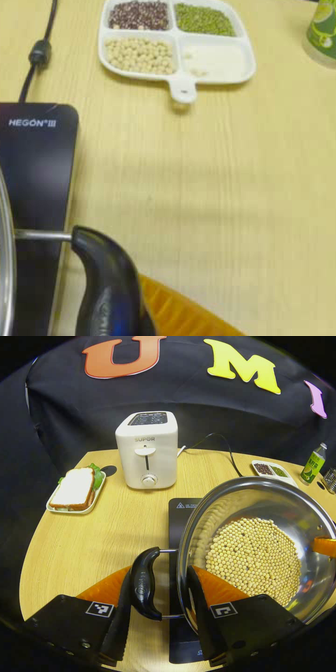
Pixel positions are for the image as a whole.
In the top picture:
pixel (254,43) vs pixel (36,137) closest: pixel (36,137)
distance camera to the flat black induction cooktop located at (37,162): 8.1 inches
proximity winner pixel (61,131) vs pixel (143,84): pixel (61,131)
